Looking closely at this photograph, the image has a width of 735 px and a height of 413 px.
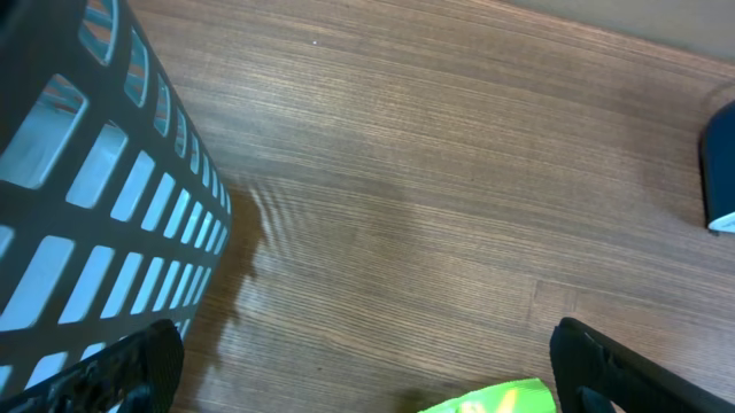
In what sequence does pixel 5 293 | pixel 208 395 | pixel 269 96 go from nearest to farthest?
pixel 5 293 < pixel 208 395 < pixel 269 96

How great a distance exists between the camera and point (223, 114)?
34.9 centimetres

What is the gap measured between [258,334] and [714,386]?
38.2 centimetres

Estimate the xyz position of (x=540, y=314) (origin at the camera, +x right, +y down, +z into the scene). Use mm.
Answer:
(146, 92, 317)

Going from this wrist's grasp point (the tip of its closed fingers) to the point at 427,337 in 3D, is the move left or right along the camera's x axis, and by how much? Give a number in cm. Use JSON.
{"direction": "right", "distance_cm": 4.9}

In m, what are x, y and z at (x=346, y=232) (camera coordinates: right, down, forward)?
(-0.020, 0.022, 0.327)

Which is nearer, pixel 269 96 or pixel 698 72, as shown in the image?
pixel 269 96

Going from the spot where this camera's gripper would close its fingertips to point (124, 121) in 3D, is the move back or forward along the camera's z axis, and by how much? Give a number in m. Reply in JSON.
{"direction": "forward", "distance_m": 0.030}

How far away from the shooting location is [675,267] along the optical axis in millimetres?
335

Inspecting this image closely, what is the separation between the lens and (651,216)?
13.62 inches

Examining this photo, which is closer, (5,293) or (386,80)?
(5,293)

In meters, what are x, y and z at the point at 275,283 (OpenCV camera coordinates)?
(-0.079, 0.064, 0.312)

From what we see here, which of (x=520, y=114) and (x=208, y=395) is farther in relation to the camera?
(x=520, y=114)

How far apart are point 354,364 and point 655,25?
1.485ft

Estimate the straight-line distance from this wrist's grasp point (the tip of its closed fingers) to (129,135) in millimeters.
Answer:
107

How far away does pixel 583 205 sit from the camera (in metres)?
0.345

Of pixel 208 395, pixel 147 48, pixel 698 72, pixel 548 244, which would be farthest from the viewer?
pixel 698 72

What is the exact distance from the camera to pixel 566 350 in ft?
0.288

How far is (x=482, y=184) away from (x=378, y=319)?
0.155 m

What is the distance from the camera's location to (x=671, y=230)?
34.3cm

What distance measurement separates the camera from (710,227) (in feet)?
1.130

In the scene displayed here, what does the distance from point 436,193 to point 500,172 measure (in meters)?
0.065

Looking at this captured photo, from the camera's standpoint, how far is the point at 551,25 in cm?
39.5

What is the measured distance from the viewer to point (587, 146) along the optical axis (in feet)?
1.184

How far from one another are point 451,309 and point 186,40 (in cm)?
35.9

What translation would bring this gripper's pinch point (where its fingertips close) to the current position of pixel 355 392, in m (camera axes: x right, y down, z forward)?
(-0.010, 0.113, 0.199)

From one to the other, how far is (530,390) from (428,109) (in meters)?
0.259
